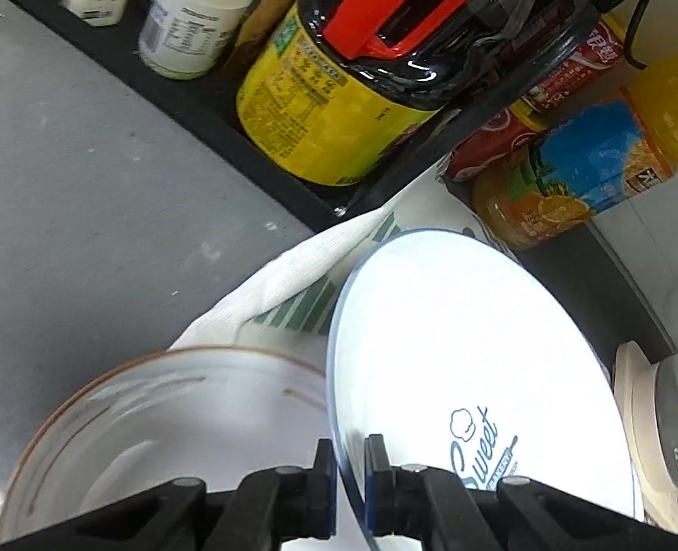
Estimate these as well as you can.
For this image, determine the depth of the brown-rimmed bowl at pixel [155, 420]. No need to be exact. (Use "N/A" if it's out of view.)
Answer:
170 mm.
what is distance of the spot at [656, 8] to the camera
No need to be exact.
Answer:
255 mm.
Give the pixel coordinates of a Sweet plate. (Use "N/A" if it's out of view.)
Answer:
[472, 357]
